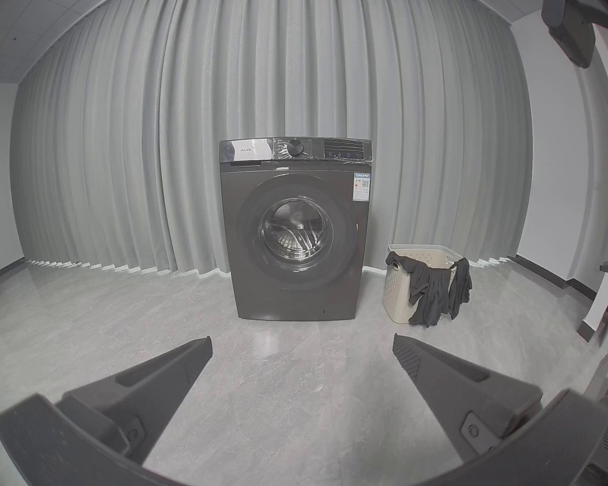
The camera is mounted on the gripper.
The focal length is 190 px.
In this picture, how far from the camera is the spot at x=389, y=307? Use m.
about 0.96 meters
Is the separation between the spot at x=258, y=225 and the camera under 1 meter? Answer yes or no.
yes
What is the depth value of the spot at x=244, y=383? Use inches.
about 24 inches
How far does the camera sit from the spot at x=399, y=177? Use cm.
about 121 centimeters
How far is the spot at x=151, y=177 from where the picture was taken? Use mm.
about 1117 millimeters
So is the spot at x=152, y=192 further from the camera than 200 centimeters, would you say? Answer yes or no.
no
